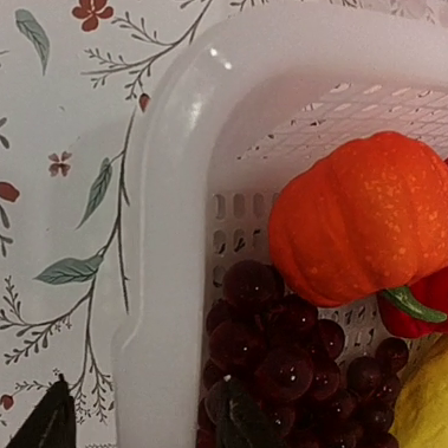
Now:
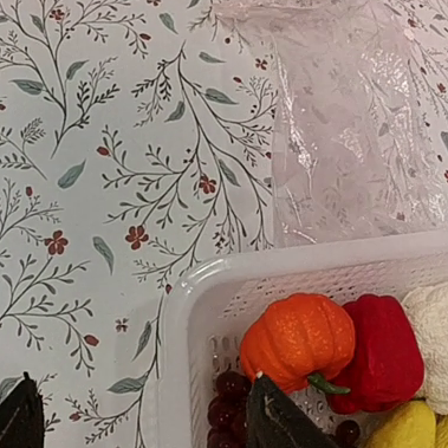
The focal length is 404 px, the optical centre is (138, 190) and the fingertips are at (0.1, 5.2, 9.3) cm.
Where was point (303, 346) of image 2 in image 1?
[410, 238]
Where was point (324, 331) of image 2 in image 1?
[442, 214]
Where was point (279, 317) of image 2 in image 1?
[369, 174]
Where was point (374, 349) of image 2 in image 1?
out of view
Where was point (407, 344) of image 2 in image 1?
out of view
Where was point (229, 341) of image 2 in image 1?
[246, 200]
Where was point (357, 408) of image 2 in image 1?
[427, 332]
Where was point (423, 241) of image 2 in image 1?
out of view
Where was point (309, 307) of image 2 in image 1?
[417, 163]
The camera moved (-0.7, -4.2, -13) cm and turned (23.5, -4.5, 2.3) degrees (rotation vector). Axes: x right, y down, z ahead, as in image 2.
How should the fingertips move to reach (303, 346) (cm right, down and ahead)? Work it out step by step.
Same point in image 1: (410, 238)
Lens distortion: large, but it mostly cancels out here
With the camera's turn undone = (410, 238) rotated by (-23.5, 4.5, -2.3) degrees = (511, 421)
Disparity in x = 511 - 303 = 208 px
Pixels from centre = 511 - 138 = 373 px
Depth = (focal length · move right - pixels from centre · move ahead) / disparity = (404 · (-0.7) - 373 · (-13)) / 208 = (-282.8 - (-4849)) / 208 = 4566.2 / 208 = 22.0 cm
Right of the camera ≈ 10.1 cm
Down from the camera ≈ 9.5 cm
Offset = (right, down, depth) - fingertips = (10.1, 9.5, 22.0) - (0.1, 5.2, 9.3) = (10.0, 4.3, 12.7) cm
Would closing now pinch that exact spot? no
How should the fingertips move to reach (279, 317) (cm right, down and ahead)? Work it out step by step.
Same point in image 1: (369, 174)
Lens distortion: large, but it mostly cancels out here
With the camera's turn undone = (369, 174) rotated by (-23.5, 4.5, -2.3) degrees = (434, 339)
Disparity in x = 434 - 279 = 155 px
Pixels from centre = 434 - 138 = 296 px
Depth = (focal length · move right - pixels from centre · move ahead) / disparity = (404 · (-0.7) - 296 · (-13)) / 155 = (-282.8 - (-3848)) / 155 = 3565.2 / 155 = 23.0 cm
Right of the camera ≈ 8.7 cm
Down from the camera ≈ 7.8 cm
Offset = (right, down, depth) - fingertips = (8.7, 7.8, 23.0) - (0.1, 5.2, 9.3) = (8.6, 2.6, 13.7) cm
Would closing now pinch that exact spot? no
